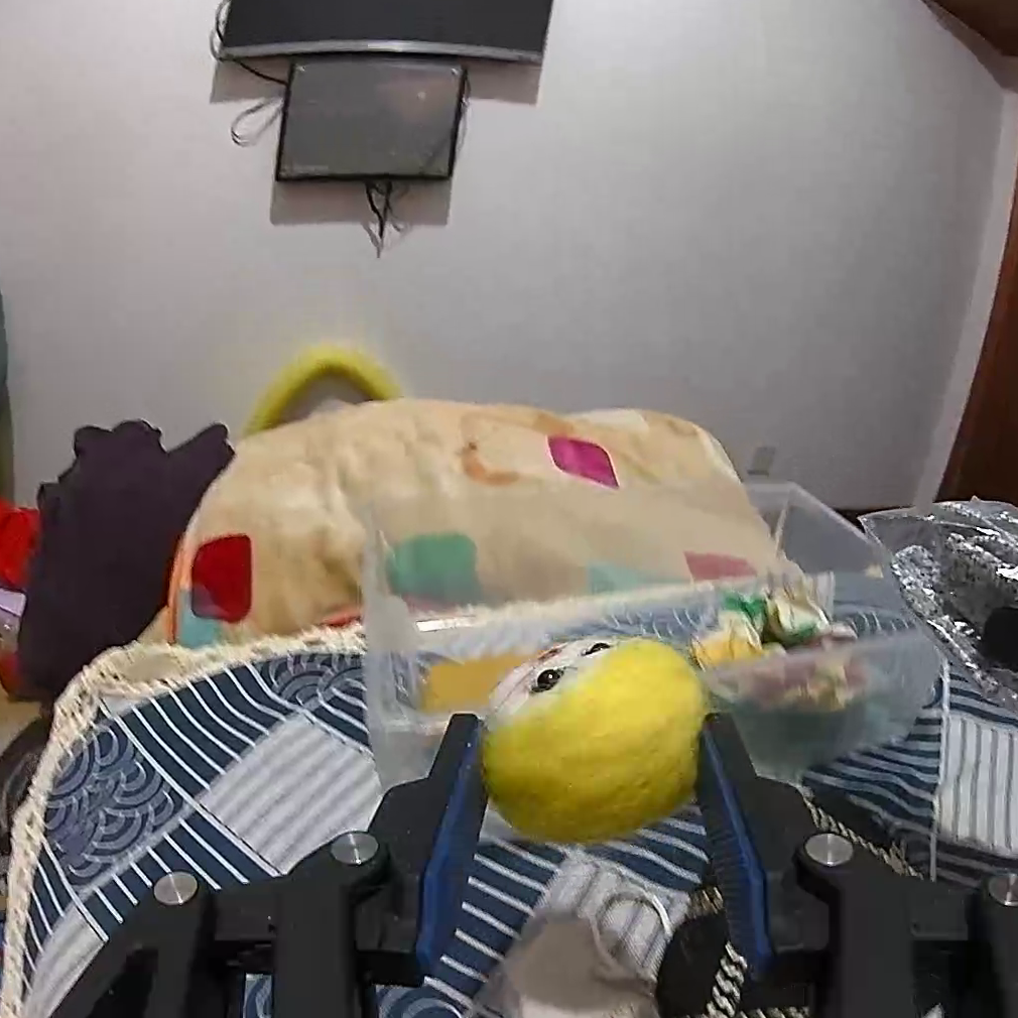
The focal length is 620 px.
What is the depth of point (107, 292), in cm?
98.4
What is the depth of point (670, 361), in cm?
161.5
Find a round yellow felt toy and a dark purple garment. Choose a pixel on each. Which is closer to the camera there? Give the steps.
Round yellow felt toy: pixel (591, 741), depth ≈ 10.2 cm
Dark purple garment: pixel (115, 518), depth ≈ 51.7 cm
Comparison: 10.2 < 51.7
Closer: round yellow felt toy
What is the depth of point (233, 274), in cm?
110.6
